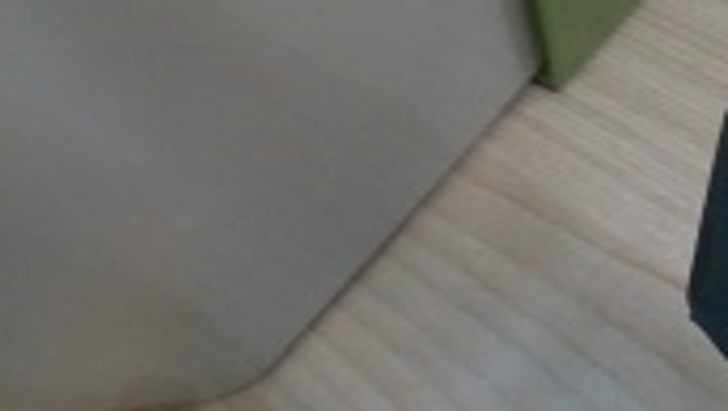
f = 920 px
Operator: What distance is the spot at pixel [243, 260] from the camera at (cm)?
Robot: 13.0 cm
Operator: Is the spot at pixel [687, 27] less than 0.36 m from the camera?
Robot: yes
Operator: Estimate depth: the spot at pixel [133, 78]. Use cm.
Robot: 8.7 cm
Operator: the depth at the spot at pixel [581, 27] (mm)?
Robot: 185 mm
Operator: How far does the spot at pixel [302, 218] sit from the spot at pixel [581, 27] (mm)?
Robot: 80 mm
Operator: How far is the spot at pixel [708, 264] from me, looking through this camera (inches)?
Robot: 3.9 in
